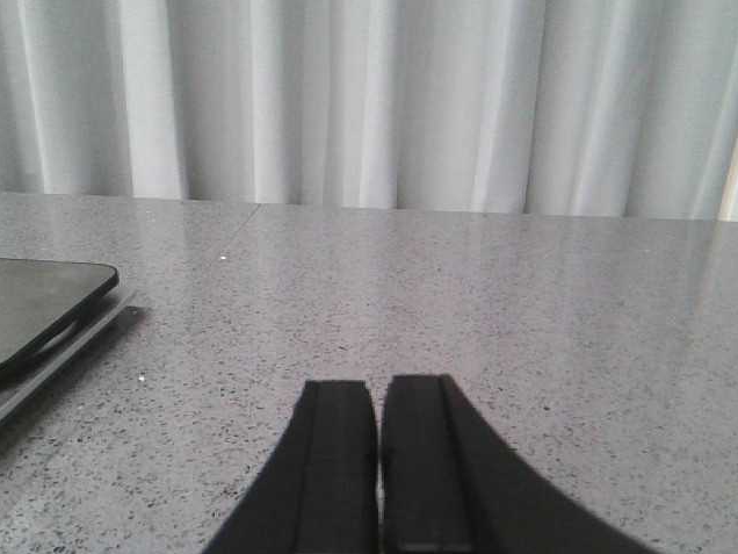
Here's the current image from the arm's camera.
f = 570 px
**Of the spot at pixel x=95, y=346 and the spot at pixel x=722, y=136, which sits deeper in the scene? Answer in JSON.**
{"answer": "spot at pixel x=722, y=136"}

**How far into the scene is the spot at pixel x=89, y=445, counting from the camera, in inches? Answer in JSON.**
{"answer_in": 10.6}

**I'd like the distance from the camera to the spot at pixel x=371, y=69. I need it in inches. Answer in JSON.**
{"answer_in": 25.6}

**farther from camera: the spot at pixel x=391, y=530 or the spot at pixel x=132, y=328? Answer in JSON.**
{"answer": "spot at pixel x=132, y=328"}

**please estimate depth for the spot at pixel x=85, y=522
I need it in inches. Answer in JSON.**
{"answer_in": 8.9}

